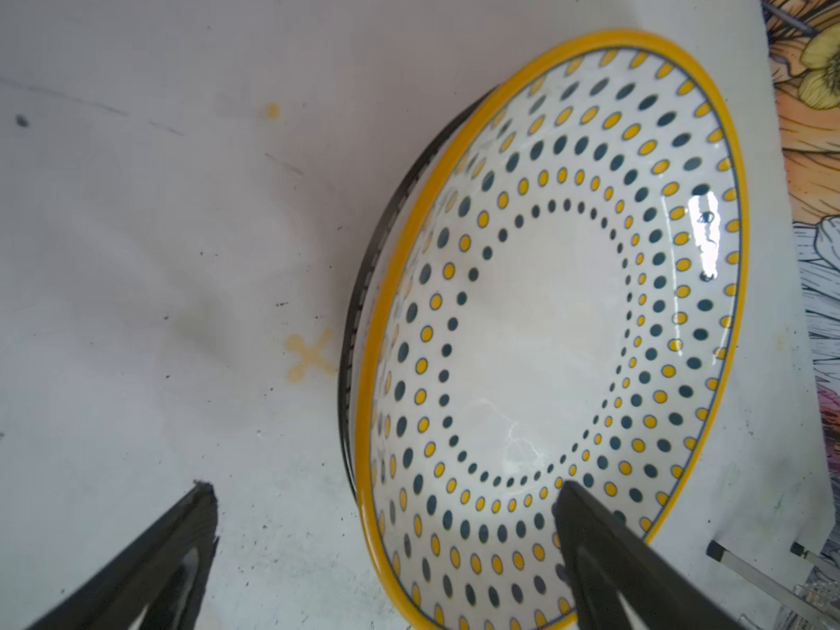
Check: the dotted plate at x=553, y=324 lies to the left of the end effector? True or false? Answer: False.
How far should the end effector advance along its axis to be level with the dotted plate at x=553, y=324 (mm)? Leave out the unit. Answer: 87
